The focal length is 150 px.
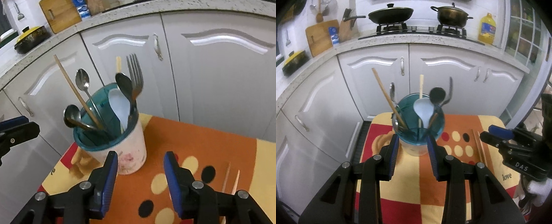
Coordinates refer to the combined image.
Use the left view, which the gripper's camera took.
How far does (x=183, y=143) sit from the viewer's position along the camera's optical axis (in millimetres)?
312

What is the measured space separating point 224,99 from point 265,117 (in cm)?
20.3

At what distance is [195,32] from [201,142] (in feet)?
1.154

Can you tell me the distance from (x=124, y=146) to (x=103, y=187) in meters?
0.144

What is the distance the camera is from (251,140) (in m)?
0.260

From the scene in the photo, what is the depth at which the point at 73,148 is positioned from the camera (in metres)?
0.389

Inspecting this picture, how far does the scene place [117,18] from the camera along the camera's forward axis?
1.648 ft

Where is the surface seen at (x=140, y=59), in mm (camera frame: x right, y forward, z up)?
(12, 633, 225)

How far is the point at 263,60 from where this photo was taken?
346 millimetres

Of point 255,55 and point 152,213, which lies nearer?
point 152,213

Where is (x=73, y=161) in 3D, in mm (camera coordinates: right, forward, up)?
(-168, 357, -125)

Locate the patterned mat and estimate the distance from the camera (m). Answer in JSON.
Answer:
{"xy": [199, 139], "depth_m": 0.307}

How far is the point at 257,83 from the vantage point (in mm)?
412

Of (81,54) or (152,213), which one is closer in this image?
(152,213)

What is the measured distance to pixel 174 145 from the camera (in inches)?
12.44

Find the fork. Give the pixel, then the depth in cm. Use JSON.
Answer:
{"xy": [135, 76], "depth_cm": 19.8}

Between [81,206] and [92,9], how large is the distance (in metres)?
1.161

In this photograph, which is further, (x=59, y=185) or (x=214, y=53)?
(x=214, y=53)

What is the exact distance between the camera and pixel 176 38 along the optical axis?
1.577 ft
